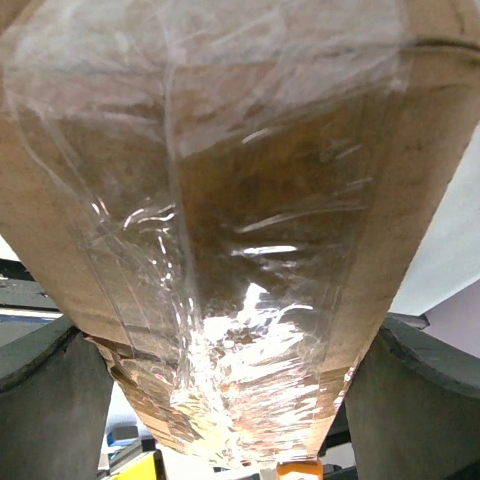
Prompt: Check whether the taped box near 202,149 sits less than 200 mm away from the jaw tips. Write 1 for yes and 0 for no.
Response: 1

